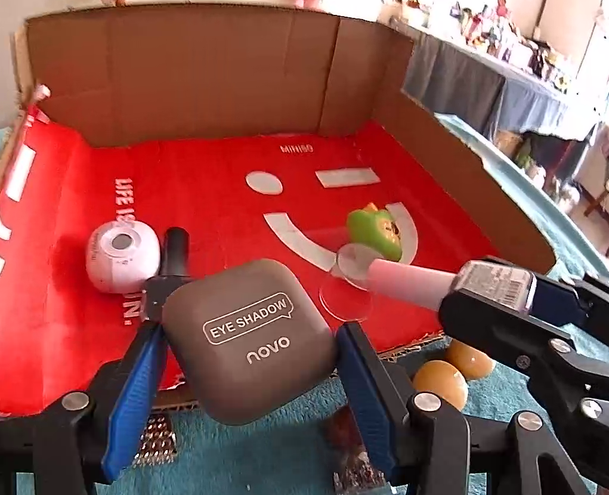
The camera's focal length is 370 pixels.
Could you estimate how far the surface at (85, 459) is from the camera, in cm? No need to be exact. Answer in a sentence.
Looking through the camera, the surface at (85, 459) is about 6 cm away.
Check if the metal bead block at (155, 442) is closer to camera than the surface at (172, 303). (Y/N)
N
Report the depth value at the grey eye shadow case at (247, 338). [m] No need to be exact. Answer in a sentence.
The grey eye shadow case at (247, 338) sits 0.11 m from the camera.
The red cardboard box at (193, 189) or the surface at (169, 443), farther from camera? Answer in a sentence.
Between the red cardboard box at (193, 189) and the surface at (169, 443), the more distant from the lens is the red cardboard box at (193, 189).
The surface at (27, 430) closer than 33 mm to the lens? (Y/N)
N
